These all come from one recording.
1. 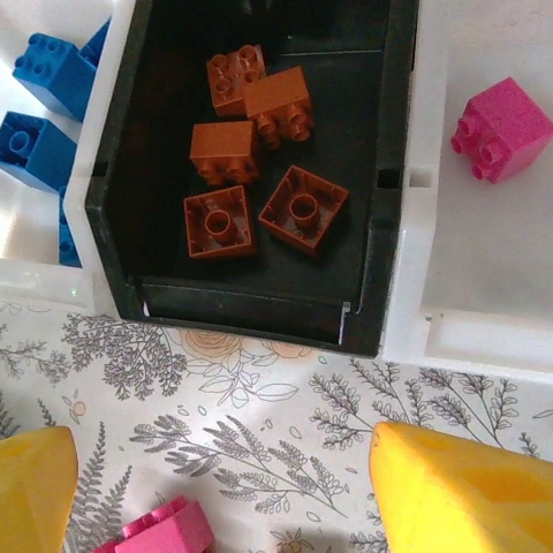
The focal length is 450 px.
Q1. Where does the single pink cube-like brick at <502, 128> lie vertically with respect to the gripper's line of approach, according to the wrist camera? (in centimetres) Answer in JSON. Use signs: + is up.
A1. {"up_cm": 4.9}

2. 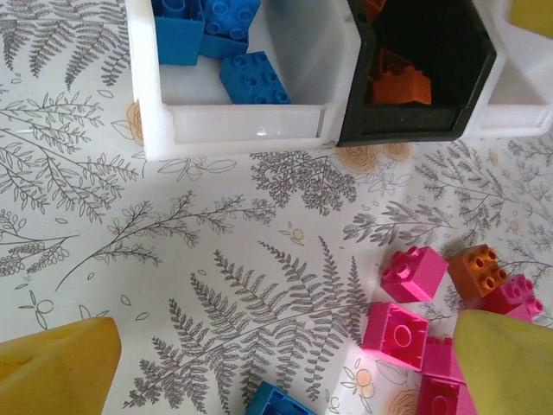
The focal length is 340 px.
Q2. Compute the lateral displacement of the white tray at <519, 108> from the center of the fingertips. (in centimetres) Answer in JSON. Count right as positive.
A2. {"right_cm": 20.6}

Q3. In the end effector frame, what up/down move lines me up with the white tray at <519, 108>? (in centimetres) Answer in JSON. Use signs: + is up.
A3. {"up_cm": 2.3}

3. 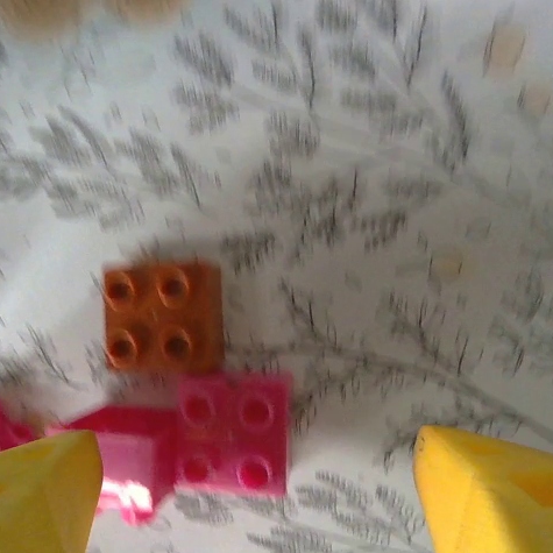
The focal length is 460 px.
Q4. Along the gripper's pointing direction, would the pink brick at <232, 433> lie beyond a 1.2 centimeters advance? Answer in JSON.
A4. {"estimate": true}

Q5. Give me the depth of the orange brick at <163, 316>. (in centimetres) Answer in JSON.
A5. {"estimate_cm": 12.9}

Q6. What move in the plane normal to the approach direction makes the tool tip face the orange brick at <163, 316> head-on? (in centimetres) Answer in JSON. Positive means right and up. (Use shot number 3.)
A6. {"right_cm": -2.6, "up_cm": 0.8}

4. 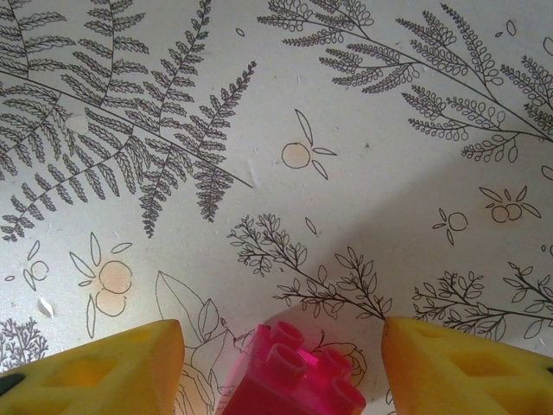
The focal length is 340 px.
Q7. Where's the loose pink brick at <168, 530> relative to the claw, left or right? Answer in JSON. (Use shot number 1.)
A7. {"estimate": "left"}

